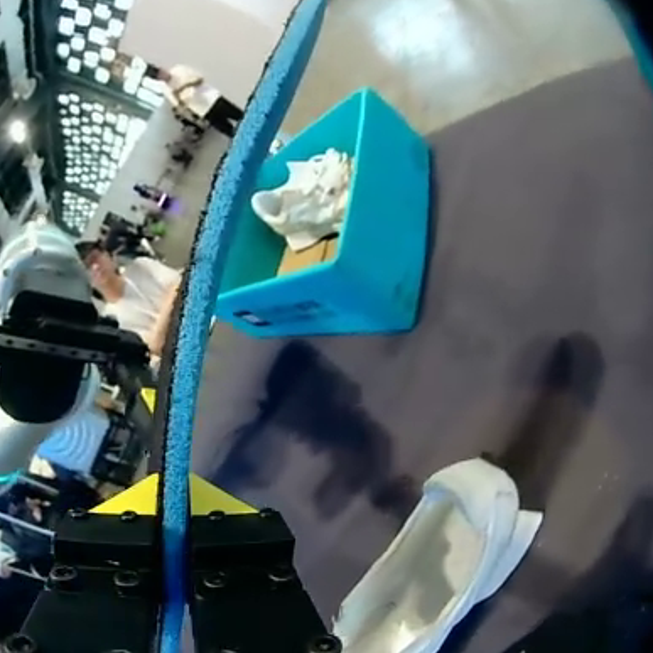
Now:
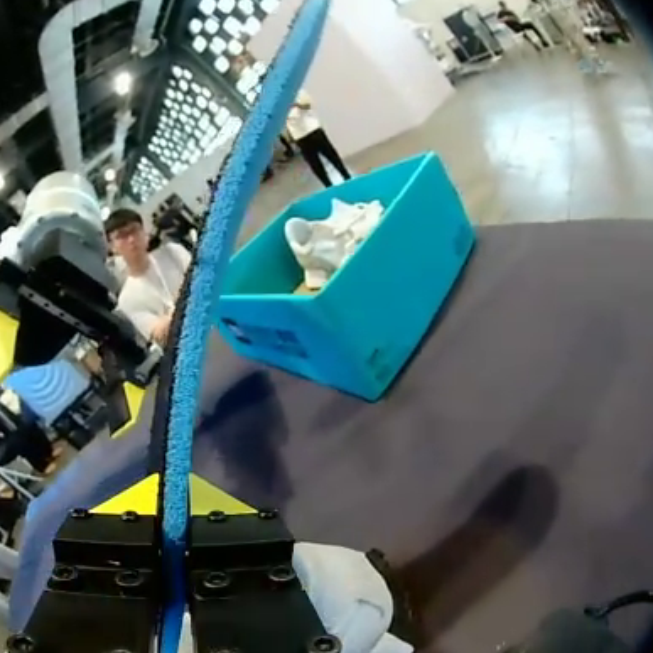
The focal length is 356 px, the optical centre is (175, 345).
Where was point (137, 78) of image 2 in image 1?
[29, 121]
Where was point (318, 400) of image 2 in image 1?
[361, 349]
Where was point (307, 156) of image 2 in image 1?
[219, 126]
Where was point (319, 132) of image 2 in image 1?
[221, 100]
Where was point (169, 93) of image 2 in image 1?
[64, 122]
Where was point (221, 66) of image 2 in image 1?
[102, 77]
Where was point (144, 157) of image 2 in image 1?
[66, 191]
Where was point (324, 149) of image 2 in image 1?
[231, 113]
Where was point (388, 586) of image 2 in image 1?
[508, 474]
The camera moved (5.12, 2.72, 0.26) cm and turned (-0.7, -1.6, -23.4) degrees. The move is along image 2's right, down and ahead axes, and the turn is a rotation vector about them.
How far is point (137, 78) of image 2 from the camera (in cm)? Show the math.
In image 1: (29, 121)
Lens distortion: too large to triangulate
Depth by eye ≈ 569.7 cm
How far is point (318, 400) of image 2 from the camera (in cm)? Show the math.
In image 1: (361, 349)
Lens distortion: too large to triangulate
Depth by eye ≈ 39.5 cm
